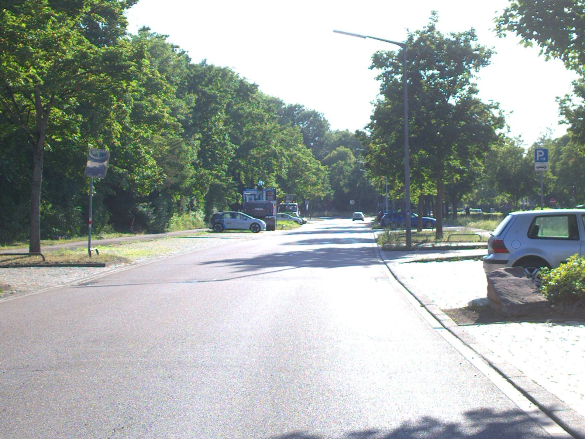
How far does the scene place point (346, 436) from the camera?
8801mm

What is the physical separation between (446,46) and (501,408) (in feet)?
166

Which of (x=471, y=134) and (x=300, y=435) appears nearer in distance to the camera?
(x=300, y=435)

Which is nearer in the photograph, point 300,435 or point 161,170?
point 300,435

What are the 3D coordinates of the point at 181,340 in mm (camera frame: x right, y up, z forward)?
(-1341, -1445, 15247)

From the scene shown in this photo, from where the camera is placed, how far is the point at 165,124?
237 ft

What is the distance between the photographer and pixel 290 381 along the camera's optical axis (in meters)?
11.6

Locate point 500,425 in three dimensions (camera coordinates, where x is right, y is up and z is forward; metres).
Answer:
(1.53, -1.50, 9.28)

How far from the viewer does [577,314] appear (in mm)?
16804

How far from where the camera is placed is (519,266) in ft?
68.4

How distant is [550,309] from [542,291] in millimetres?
919

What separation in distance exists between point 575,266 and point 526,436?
40.5 feet

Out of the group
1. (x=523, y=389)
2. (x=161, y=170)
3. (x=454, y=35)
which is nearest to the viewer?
(x=523, y=389)

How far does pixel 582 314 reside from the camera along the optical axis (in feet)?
55.4

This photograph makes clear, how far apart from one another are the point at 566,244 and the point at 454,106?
121ft

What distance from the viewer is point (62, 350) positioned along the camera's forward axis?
568 inches

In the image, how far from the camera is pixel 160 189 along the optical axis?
247 ft

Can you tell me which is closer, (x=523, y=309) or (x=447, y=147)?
(x=523, y=309)

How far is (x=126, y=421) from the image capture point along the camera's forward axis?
9321mm

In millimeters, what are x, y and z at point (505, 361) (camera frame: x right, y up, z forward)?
(2247, -1486, 13337)

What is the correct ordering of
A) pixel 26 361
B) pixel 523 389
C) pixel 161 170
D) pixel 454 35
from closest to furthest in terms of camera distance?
1. pixel 523 389
2. pixel 26 361
3. pixel 454 35
4. pixel 161 170

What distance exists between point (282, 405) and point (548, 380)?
9.76 ft

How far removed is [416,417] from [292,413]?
3.09ft
